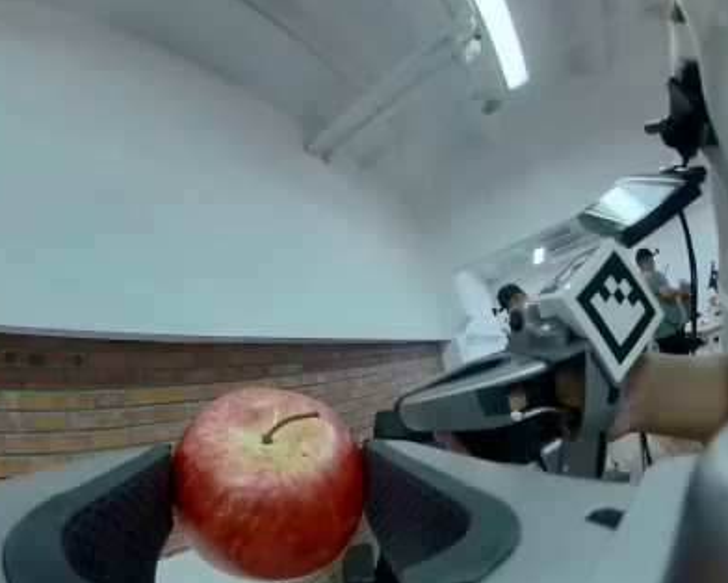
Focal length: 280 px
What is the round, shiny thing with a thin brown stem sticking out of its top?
A red apple
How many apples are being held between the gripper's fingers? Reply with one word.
One
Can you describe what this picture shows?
A gripper holds an apple in front of a brick and white wall, with another hand-held gripper bearing a black-and-white marker on the right and people in the background.
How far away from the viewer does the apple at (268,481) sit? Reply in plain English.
The apple at (268,481) is at a depth of 6.5 cm.
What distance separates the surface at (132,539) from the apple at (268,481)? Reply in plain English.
Between the surface at (132,539) and the apple at (268,481), the distance is 4.2 cm.
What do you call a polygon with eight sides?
An octagon
